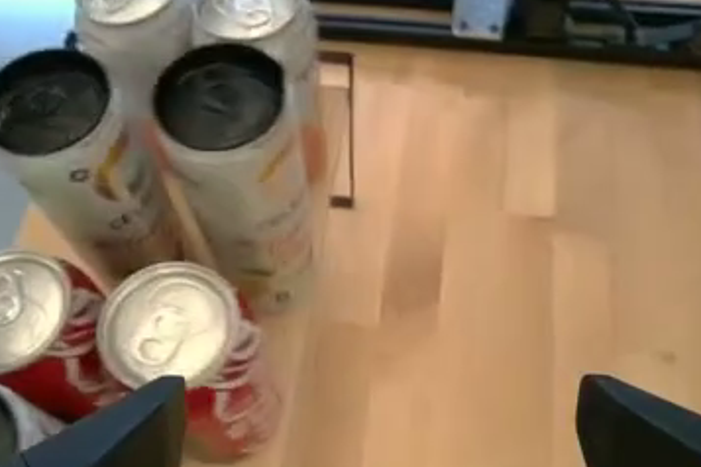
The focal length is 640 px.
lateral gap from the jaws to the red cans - Left by 2.5 inches.
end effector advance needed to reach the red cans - 4.6 inches.
